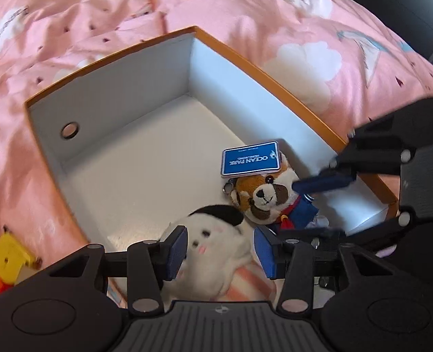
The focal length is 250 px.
**Distance from camera: which is greater, the spot at (112, 132) or the spot at (122, 223)? Tell me briefly.**
Probably the spot at (112, 132).

**Distance from camera: which is greater, the spot at (173, 67) or the spot at (70, 11)? Tell me briefly.**
Probably the spot at (70, 11).

**Distance from camera: which is greater, the spot at (93, 251) or the spot at (225, 188)? Tell me briefly.**
Probably the spot at (225, 188).

